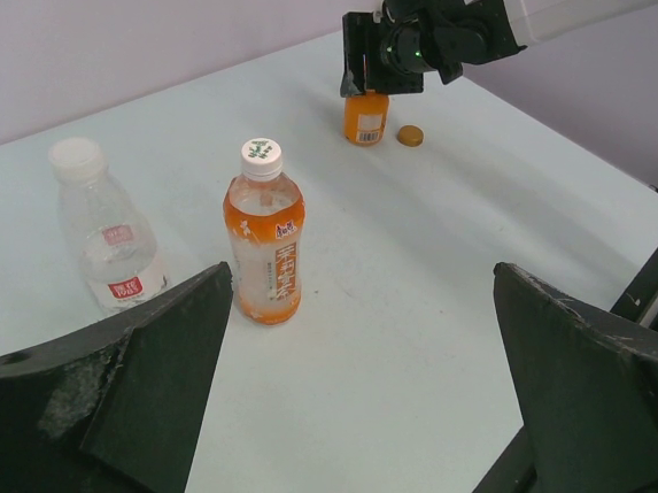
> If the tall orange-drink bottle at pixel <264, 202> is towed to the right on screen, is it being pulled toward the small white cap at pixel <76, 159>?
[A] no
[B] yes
[A]
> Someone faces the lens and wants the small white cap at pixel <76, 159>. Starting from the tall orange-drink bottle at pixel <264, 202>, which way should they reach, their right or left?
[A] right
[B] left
[A]
